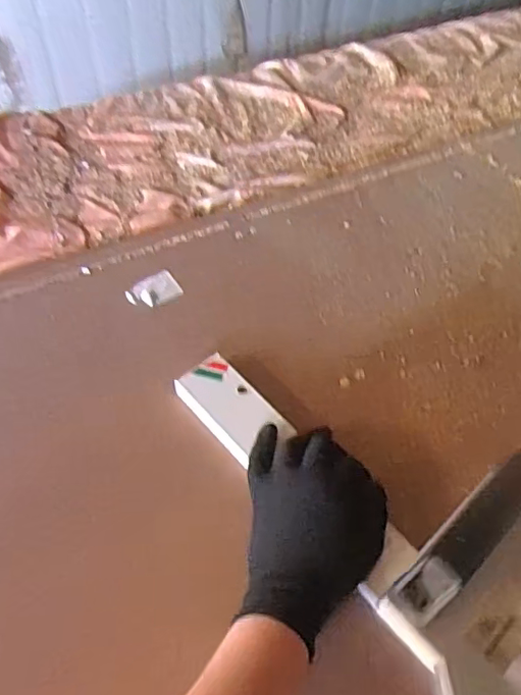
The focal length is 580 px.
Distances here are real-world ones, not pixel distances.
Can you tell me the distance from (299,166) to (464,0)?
1462mm

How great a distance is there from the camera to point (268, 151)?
78.8 centimetres

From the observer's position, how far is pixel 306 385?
53.5 centimetres

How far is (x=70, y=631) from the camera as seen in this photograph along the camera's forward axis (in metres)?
0.434

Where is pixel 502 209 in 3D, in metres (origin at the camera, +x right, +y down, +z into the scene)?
(0.290, -0.165, 0.700)

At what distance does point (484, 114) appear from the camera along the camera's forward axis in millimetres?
866

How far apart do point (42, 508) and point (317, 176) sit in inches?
20.71

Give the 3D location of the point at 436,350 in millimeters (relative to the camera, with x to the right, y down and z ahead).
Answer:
(174, 3, 573)

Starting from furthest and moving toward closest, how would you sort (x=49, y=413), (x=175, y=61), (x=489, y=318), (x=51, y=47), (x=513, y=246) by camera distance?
1. (x=175, y=61)
2. (x=51, y=47)
3. (x=513, y=246)
4. (x=489, y=318)
5. (x=49, y=413)

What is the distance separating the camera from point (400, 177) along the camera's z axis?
0.728 meters

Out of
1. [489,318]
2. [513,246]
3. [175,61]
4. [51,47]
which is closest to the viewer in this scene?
[489,318]

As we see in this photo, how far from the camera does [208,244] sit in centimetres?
64.9

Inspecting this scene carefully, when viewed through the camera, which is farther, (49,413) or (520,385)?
(520,385)

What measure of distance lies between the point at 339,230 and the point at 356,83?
14.27 inches

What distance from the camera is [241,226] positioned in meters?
0.666

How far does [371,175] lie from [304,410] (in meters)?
0.360

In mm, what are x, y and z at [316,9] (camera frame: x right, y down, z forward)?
(147, -884, 1540)

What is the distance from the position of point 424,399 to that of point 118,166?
0.495m

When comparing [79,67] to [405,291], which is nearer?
[405,291]

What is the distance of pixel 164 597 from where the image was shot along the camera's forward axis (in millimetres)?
498

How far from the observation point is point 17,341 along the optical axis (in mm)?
516

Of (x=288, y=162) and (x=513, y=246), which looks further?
(x=288, y=162)

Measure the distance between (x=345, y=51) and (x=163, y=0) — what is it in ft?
2.037
